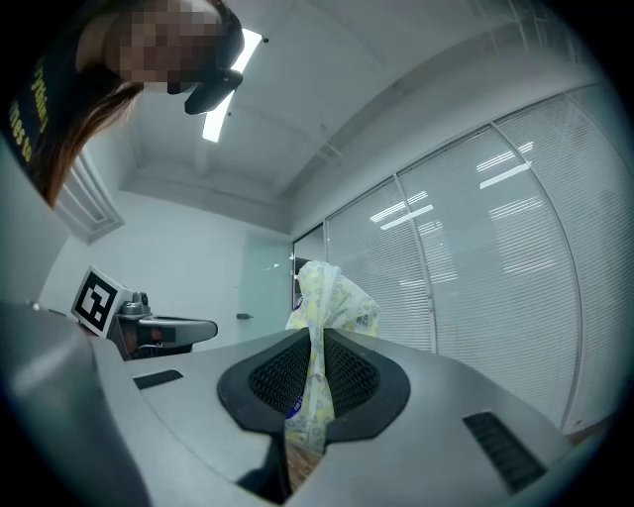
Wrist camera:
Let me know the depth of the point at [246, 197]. 251 cm
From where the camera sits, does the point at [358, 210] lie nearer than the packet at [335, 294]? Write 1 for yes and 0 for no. 0
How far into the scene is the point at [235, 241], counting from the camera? 212 cm
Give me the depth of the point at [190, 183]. 193 cm
